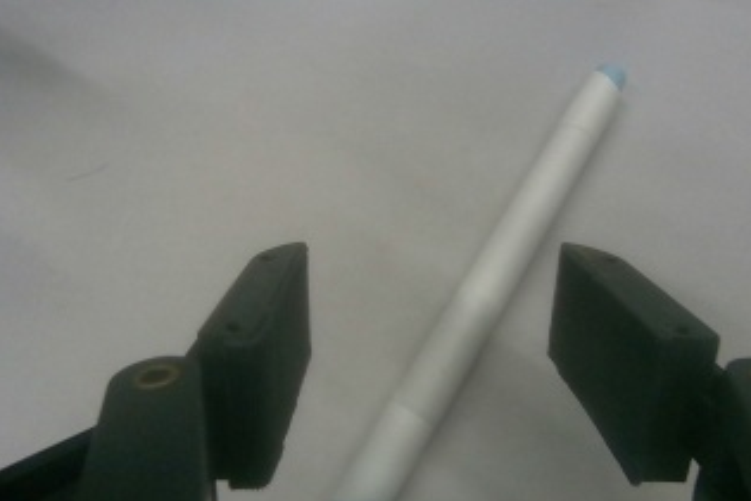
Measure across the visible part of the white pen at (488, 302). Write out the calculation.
Physical span ≈ 1.3 cm
Endpoints: (462, 286), (503, 311)
Span in the image = √((503 − 462)² + (311 − 286)²) = 48 px
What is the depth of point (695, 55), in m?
0.168
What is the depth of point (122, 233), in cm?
16.4
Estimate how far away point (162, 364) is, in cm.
6.7
